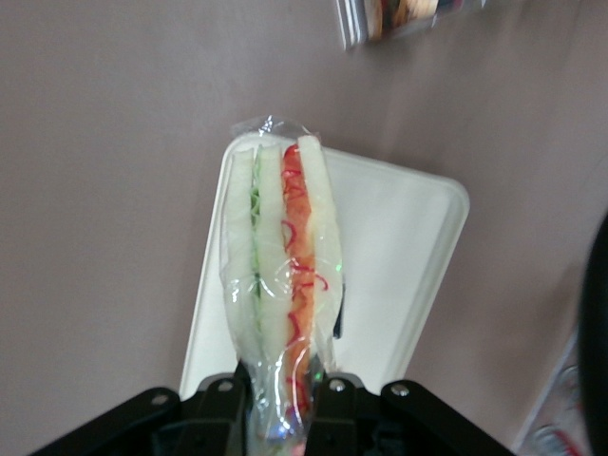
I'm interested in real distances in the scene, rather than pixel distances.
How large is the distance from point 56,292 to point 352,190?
1.094 feet

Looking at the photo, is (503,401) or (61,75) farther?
(503,401)

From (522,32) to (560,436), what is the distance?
0.56 m

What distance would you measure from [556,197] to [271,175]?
391 mm

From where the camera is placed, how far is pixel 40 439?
17.53 inches

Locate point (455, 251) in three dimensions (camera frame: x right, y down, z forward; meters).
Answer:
(0.171, 0.026, 0.424)

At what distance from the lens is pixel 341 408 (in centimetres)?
9.8

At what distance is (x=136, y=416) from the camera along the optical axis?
0.312ft

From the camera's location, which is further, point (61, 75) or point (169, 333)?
point (169, 333)

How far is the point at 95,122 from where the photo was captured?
13.33 inches

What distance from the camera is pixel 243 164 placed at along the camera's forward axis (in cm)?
17.8

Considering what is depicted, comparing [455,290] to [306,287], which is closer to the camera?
[306,287]

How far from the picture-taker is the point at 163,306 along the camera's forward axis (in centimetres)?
40.6

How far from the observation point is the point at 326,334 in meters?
0.14

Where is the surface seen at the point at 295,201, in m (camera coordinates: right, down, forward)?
(-0.005, -0.012, 0.158)

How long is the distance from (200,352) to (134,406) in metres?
0.35

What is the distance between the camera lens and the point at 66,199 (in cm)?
35.8

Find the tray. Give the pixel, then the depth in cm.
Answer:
(399,247), 41.1 cm

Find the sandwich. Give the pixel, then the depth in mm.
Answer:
(280,260), 145 mm
